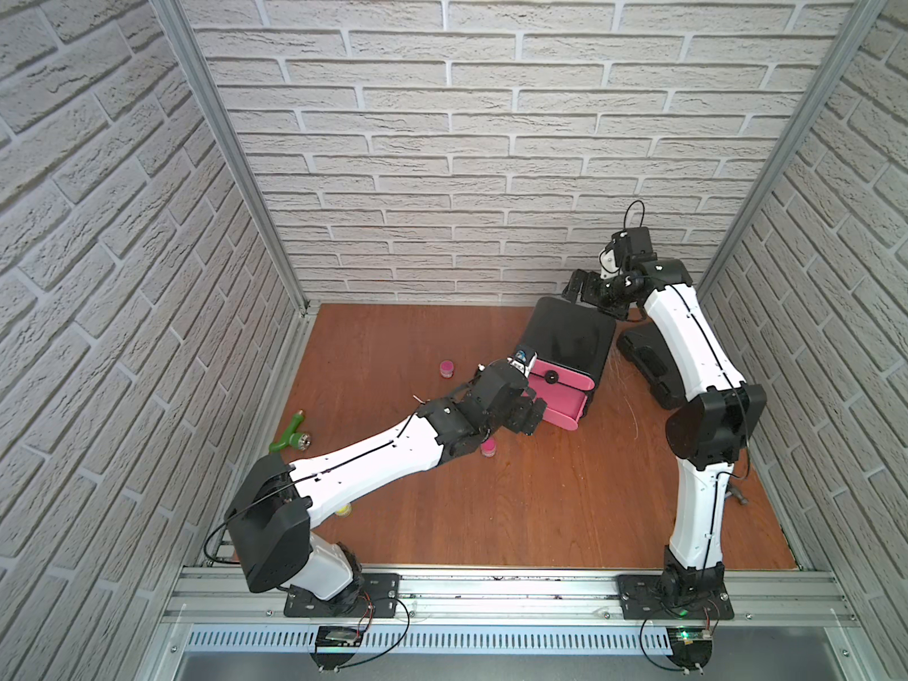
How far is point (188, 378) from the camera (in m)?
0.781
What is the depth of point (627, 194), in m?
0.997
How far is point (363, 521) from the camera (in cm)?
84.6
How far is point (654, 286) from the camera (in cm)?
62.8
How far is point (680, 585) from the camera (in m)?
0.668
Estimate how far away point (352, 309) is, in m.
1.228
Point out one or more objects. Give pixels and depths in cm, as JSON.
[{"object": "green flashlight", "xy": [291, 438], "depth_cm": 92.4}]
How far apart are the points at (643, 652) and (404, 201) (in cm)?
104.5
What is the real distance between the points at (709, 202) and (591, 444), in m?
0.659
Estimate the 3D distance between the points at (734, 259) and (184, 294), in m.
1.275
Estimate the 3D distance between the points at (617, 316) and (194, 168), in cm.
87.8
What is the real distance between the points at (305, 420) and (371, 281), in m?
0.446
